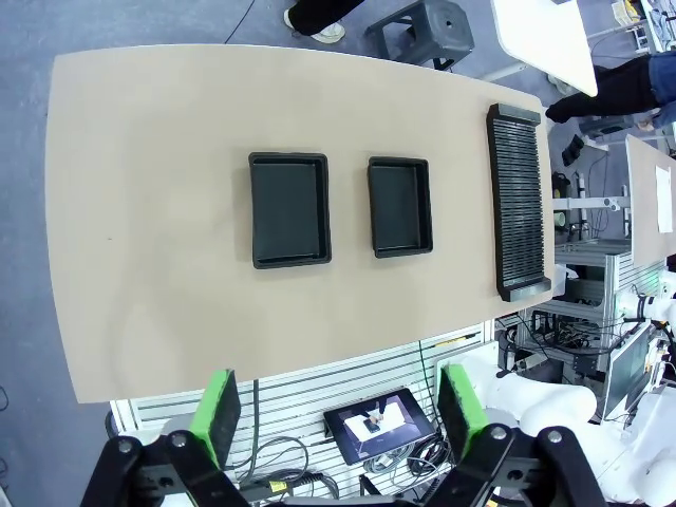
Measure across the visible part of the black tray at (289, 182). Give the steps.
Real size ≈ 13.0 cm
Opposite edges: (253, 211), (328, 208)
Size in pixels = √((328 − 253)² + (211 − 208)²) = 75 px
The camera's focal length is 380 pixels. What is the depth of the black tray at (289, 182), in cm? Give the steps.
Distance = focal length × real size / size in pixels = 380 × 13.0 / 75 = 65.9 cm
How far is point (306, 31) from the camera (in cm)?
143.8
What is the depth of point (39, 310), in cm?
112.2
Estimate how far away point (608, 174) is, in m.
2.83
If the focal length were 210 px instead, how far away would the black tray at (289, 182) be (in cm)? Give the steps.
Distance = focal length × real size / size in pixels = 210 × 13.0 / 75 = 36.4 cm
